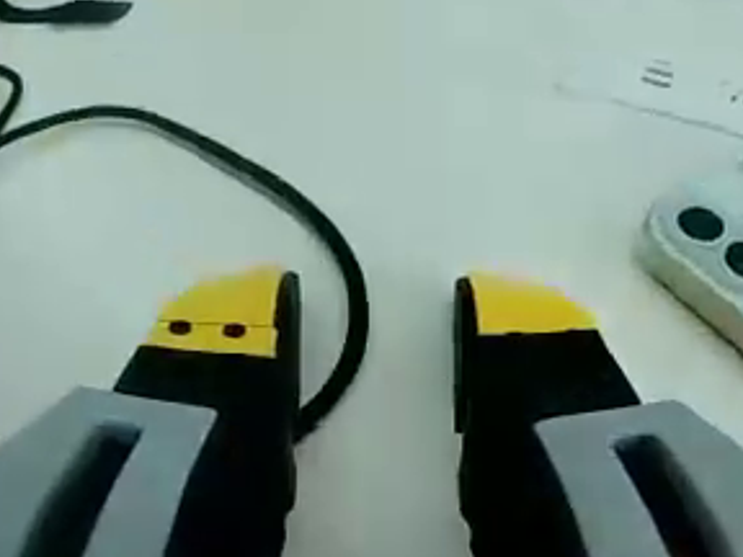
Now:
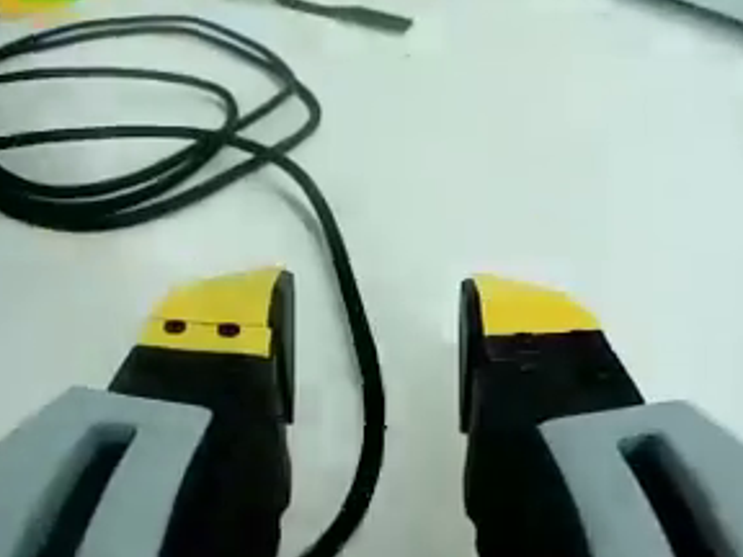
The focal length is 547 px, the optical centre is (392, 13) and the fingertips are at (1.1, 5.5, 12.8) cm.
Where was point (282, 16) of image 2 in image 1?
[2, 32]
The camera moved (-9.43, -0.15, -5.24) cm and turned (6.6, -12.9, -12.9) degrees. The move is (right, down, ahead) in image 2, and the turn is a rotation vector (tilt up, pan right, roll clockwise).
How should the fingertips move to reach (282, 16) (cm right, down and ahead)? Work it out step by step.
In image 1: (2, 32)
Lens distortion: too large to triangulate
Estimated depth ≈ 35.3 cm
Right of the camera = (x - centre x) × depth / focal length = (282 - 392) × 35.3 / 547 = -7.1 cm
Down from the camera = (y - centre y) × depth / focal length = (16 - 13) × 35.3 / 547 = 0.2 cm
Offset = (right, down, depth) - fingertips = (-7.1, 0.2, 35.3) - (1.1, 5.5, 12.8) = (-8.2, -5.3, 22.5) cm
Is that point where the fingertips would close? no
